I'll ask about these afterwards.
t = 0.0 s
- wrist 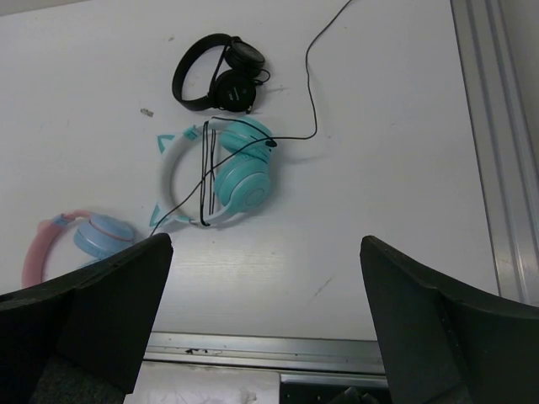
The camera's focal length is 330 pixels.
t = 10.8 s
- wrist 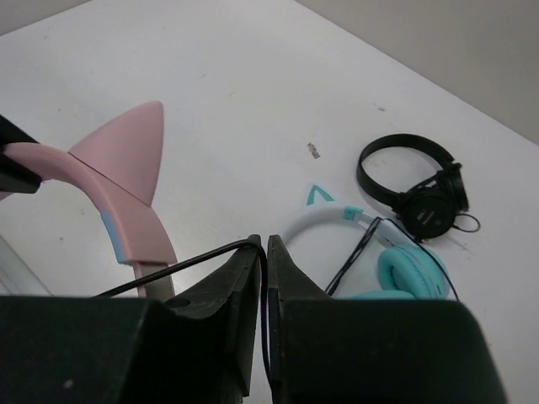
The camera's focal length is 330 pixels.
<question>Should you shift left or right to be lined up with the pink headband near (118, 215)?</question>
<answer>left</answer>
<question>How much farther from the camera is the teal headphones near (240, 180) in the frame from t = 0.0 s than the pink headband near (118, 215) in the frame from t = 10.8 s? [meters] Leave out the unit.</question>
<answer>0.339</answer>
